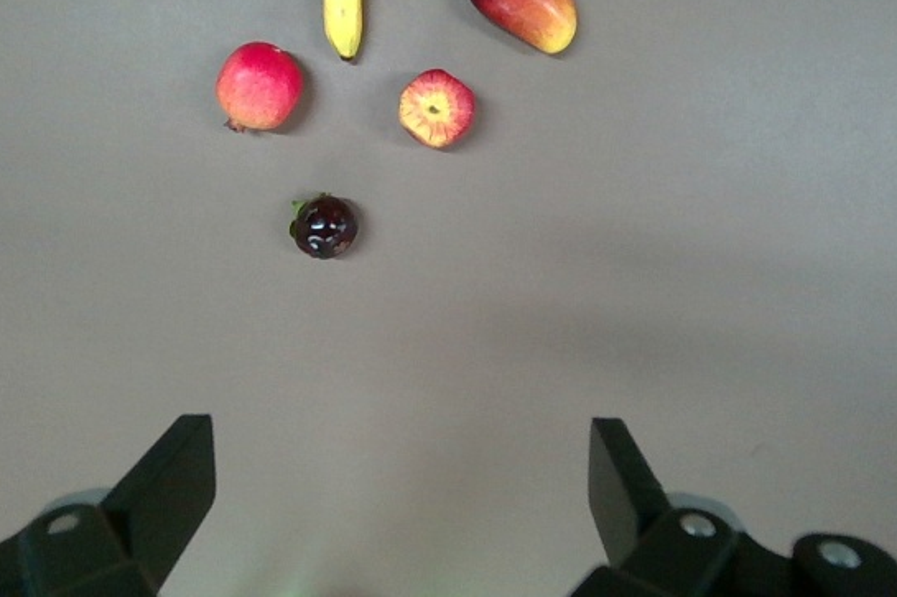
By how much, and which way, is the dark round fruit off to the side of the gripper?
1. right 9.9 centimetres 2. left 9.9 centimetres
2

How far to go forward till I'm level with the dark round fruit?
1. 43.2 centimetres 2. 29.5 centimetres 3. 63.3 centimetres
1

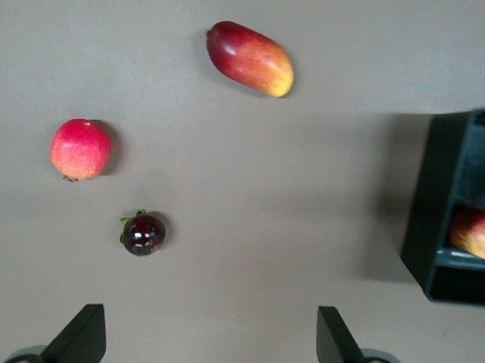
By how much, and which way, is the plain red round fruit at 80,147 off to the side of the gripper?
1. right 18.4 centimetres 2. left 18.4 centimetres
2

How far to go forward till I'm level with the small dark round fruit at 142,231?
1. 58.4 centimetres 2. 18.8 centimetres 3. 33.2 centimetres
3

